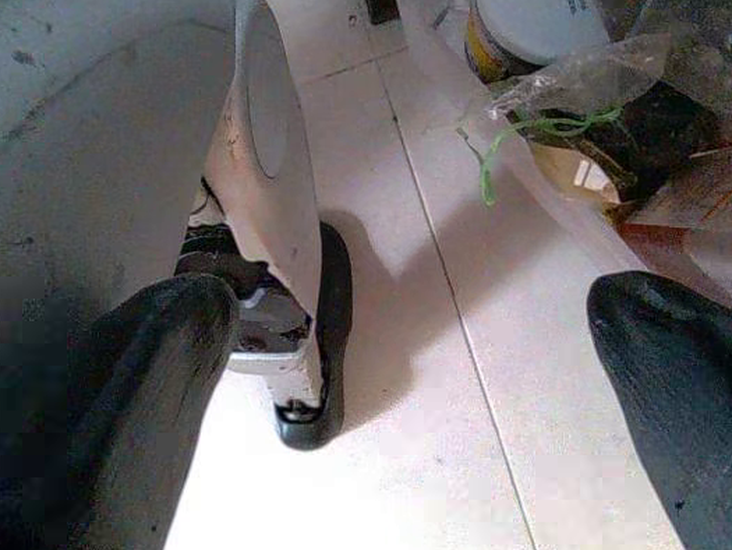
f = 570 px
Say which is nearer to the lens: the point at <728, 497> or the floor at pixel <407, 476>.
the point at <728, 497>
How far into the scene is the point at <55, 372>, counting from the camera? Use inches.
approx. 2.7 inches
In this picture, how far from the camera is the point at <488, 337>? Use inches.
approx. 21.7 inches
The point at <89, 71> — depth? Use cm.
approx. 9.7 centimetres
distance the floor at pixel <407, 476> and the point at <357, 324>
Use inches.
approx. 6.1 inches
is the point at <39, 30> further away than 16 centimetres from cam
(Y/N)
N
